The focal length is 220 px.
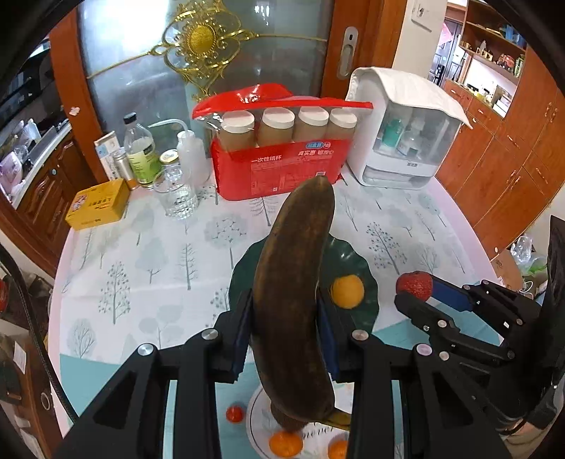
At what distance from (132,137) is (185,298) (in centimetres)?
36.5

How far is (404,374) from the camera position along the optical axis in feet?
0.203

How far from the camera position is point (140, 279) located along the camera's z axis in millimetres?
338

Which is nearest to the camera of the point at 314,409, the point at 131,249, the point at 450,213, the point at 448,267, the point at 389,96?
the point at 314,409

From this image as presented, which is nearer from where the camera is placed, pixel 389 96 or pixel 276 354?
pixel 276 354

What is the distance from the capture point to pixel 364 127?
0.412 meters

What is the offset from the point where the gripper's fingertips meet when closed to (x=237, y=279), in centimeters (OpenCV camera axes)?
(-6.9, 2.8, 20.4)

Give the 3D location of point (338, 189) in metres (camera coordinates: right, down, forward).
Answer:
(0.138, -0.121, 0.501)

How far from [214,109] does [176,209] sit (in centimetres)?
21.7

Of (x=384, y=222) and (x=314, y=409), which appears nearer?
(x=314, y=409)

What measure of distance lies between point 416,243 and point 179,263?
0.498 metres

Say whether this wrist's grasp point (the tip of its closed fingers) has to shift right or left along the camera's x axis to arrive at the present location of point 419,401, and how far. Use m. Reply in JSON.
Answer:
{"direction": "right", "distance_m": 0.045}

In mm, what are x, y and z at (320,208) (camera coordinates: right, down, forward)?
(21, -17, 116)

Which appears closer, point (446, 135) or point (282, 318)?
point (282, 318)

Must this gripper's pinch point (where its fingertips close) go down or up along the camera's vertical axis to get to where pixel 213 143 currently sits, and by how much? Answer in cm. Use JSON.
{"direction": "up", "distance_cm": 19.7}

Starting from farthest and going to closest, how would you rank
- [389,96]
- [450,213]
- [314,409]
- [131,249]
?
[450,213] > [131,249] > [389,96] > [314,409]

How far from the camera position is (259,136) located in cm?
34.3

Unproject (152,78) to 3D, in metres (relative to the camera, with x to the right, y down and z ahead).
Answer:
(-0.307, -0.383, 0.343)

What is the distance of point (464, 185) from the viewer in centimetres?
138.6

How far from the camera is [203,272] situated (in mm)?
361

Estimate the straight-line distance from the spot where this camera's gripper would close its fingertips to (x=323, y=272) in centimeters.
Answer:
25.0

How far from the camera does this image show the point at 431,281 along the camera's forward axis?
0.478 feet

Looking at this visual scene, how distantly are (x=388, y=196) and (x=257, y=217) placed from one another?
34.0 cm

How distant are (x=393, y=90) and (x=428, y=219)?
0.339 metres

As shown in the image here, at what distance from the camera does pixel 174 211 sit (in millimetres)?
406

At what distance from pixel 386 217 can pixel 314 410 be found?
0.461m

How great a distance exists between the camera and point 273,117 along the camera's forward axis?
1.040ft
